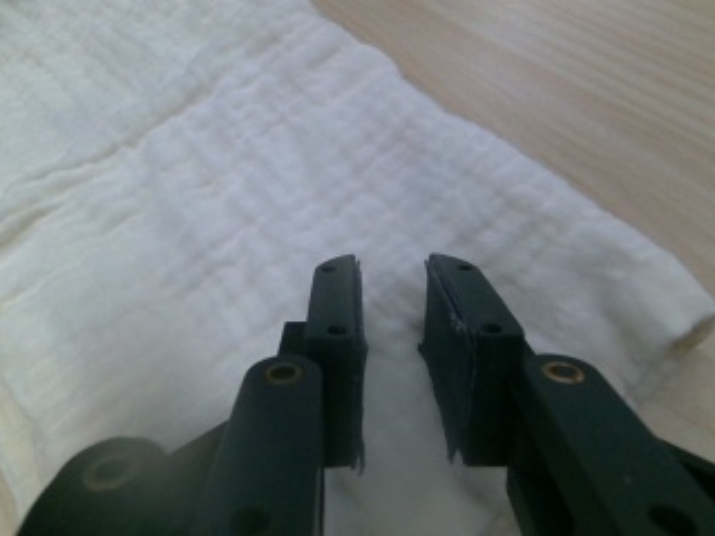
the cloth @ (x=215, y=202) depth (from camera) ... 12.9 cm
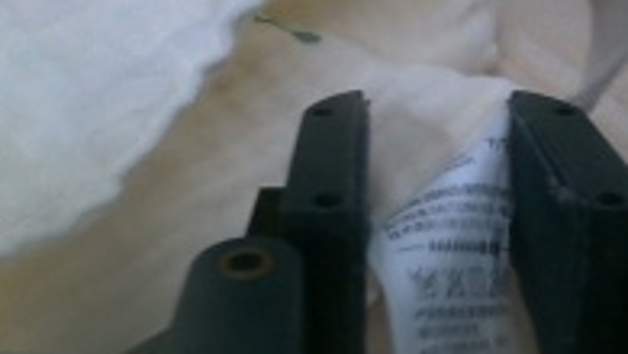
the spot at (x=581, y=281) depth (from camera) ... 7.2 cm
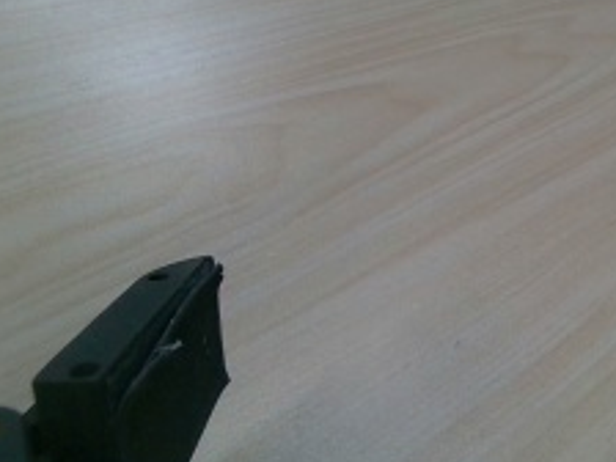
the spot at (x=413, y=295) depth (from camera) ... 16.3 cm
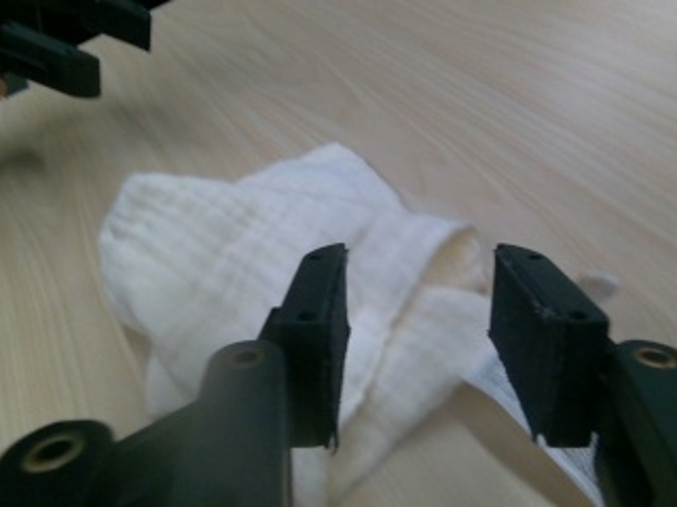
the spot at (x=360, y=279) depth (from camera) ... 19.7 cm
